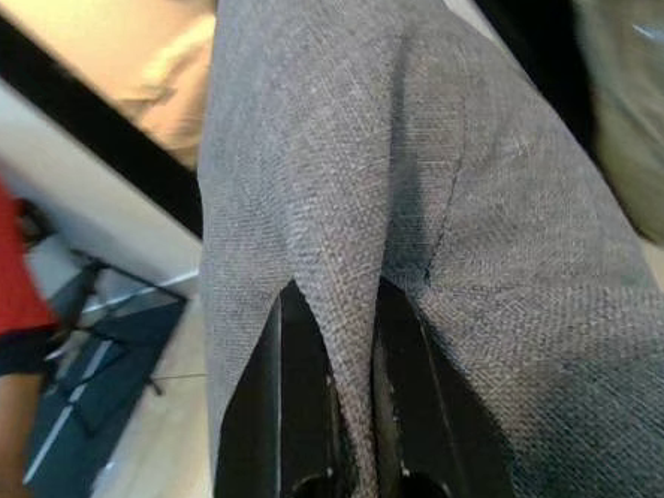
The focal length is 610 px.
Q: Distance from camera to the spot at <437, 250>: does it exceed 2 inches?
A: Yes
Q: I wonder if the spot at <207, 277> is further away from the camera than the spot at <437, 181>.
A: Yes
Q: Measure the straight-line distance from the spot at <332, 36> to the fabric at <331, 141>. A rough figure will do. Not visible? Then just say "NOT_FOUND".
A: ~1 inch
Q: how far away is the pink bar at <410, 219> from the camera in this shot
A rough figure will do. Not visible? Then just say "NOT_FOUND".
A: NOT_FOUND
